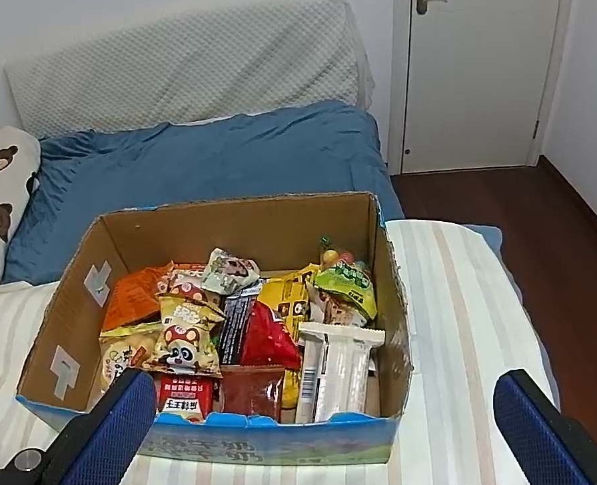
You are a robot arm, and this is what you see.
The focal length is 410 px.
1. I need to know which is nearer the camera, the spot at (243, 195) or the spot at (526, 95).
the spot at (243, 195)
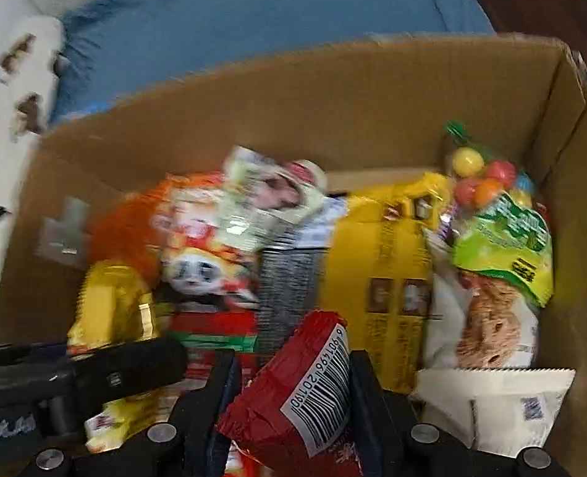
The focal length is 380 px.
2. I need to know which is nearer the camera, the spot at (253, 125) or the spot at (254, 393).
the spot at (254, 393)
